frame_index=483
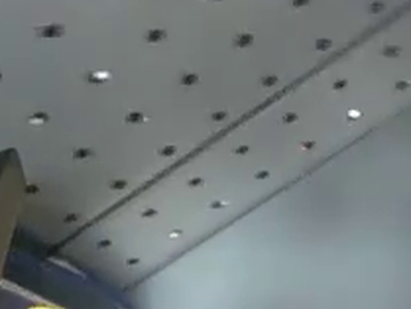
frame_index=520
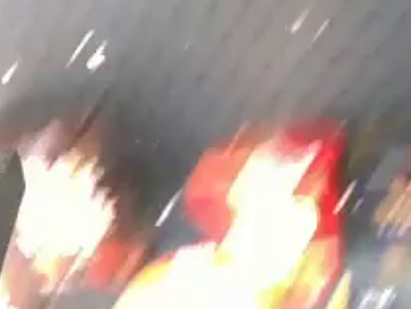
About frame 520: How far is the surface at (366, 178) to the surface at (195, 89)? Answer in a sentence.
The straight-line distance between the surface at (366, 178) and the surface at (195, 89) is 13.6 cm.
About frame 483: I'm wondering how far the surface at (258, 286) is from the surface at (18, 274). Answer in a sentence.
The surface at (258, 286) lies at a distance from the surface at (18, 274) of about 10.5 cm.
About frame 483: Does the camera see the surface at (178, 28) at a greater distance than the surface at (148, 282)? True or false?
false
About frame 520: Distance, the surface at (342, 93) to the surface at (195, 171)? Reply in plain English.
Straight-line distance, the surface at (342, 93) to the surface at (195, 171): 12.3 cm.
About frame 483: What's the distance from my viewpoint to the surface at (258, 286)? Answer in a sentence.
The surface at (258, 286) sits 28.0 cm from the camera.
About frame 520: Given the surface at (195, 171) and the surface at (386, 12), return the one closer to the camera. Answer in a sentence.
Of the surface at (195, 171) and the surface at (386, 12), the shallower in depth is the surface at (386, 12).
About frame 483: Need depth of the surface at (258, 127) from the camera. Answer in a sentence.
The surface at (258, 127) lies at roughly 27.0 cm from the camera.
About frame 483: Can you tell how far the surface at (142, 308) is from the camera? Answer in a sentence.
The camera depth at the surface at (142, 308) is 30.1 cm.
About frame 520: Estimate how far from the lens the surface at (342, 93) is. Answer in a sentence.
The surface at (342, 93) appears at a camera distance of 42.4 cm.
